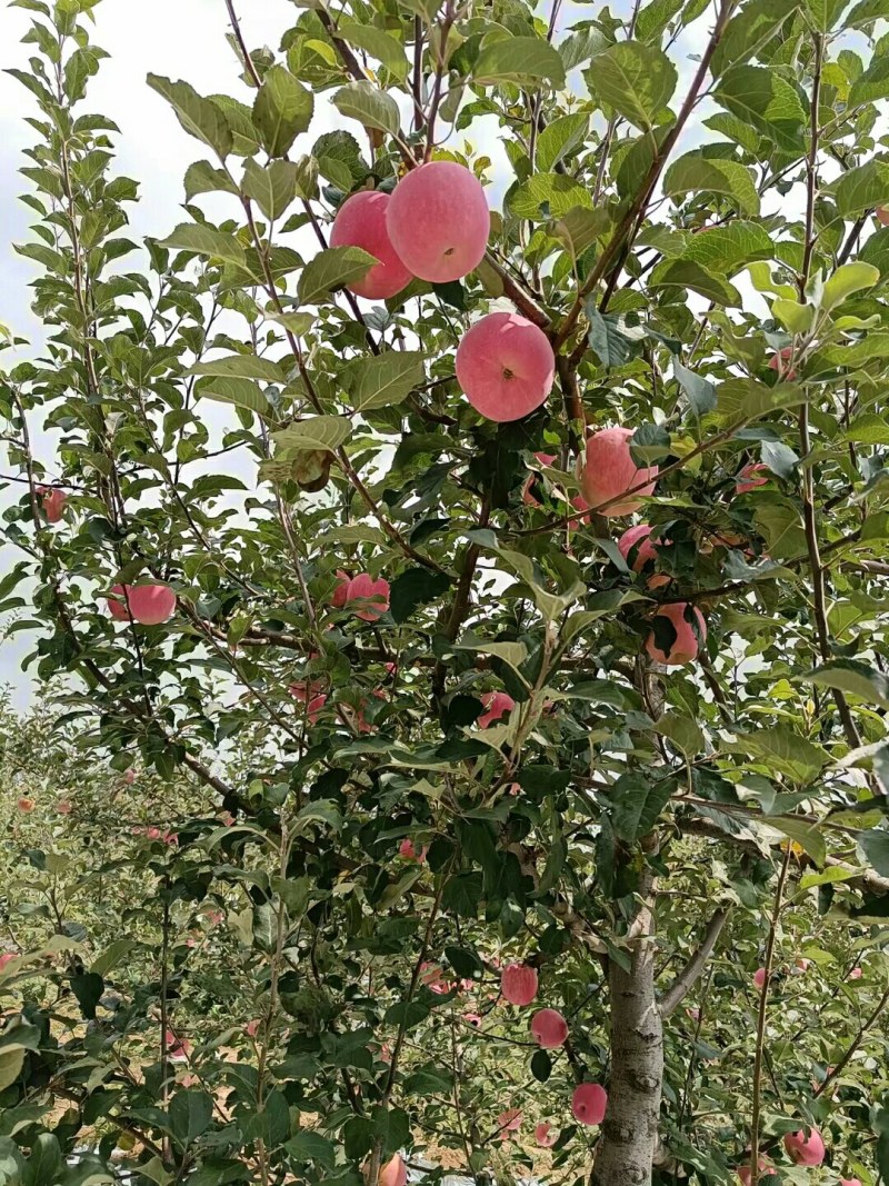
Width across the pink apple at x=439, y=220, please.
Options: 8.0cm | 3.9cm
8.0cm
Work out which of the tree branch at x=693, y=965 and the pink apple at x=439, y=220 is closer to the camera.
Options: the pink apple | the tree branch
the pink apple
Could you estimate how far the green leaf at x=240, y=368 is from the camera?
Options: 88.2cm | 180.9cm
88.2cm
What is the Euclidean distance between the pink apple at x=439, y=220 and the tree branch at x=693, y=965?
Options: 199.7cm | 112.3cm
112.3cm
